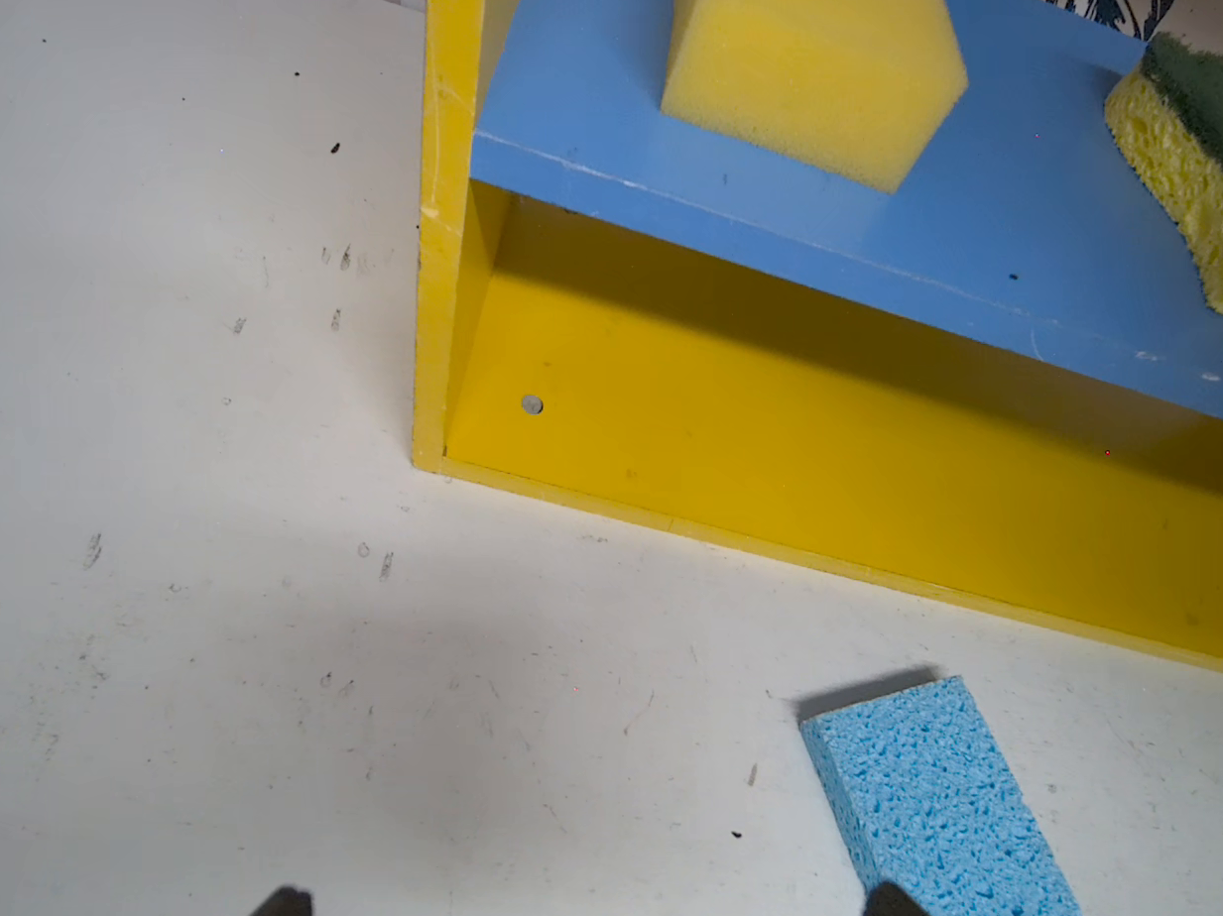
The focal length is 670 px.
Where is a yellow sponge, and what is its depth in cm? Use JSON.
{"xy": [814, 64], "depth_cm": 16.7}
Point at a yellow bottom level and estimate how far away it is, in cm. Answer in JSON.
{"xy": [775, 419], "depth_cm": 32.4}
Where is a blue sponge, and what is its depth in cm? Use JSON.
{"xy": [939, 829], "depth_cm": 24.6}
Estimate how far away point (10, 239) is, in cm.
28.1
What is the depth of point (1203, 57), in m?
0.239
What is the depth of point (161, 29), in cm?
36.2
